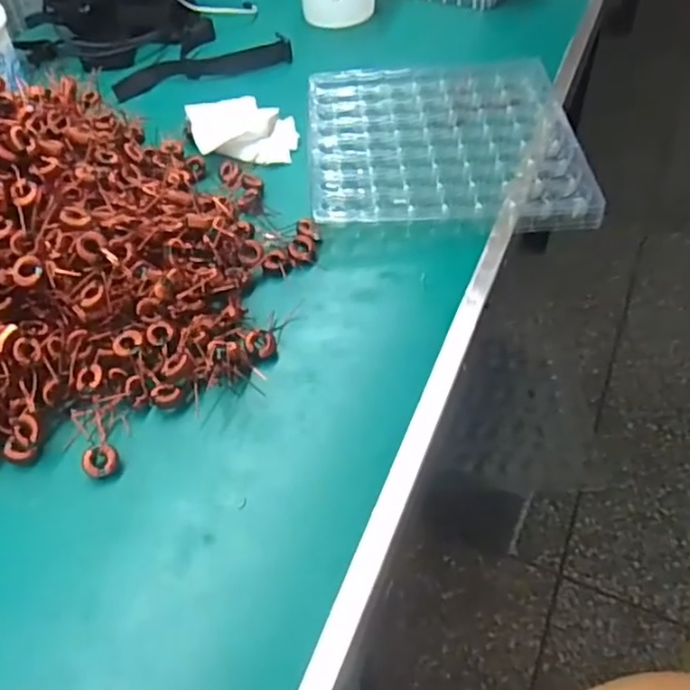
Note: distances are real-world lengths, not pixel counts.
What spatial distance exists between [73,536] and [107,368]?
0.480 feet

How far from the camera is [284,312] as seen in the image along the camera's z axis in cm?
61.0

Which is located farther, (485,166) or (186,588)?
(485,166)

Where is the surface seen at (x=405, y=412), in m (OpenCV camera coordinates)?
(0.048, 0.054, 0.524)

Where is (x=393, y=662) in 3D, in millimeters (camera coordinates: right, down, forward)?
(80, 528, 1087)

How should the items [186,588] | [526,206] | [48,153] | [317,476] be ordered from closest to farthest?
[186,588]
[317,476]
[48,153]
[526,206]

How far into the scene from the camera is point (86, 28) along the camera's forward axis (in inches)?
36.39

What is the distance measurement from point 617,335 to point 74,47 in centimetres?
119.8

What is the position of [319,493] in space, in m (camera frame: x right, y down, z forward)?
(-0.020, 0.111, 0.487)

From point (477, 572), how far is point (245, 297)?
0.75 metres

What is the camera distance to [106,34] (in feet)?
3.09

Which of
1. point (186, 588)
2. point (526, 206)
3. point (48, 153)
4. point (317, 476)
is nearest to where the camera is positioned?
point (186, 588)

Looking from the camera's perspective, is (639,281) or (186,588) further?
(639,281)

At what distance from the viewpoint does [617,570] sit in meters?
1.15

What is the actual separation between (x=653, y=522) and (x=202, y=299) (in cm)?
98.6

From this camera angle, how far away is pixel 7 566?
465 mm

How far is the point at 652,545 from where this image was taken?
3.853 ft

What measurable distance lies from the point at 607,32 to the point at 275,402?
7.234 ft

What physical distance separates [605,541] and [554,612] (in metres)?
0.17

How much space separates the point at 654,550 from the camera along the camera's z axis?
1169 mm

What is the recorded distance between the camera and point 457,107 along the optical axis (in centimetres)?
77.4

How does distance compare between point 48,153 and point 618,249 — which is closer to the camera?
point 48,153

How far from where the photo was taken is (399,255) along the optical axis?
2.135ft
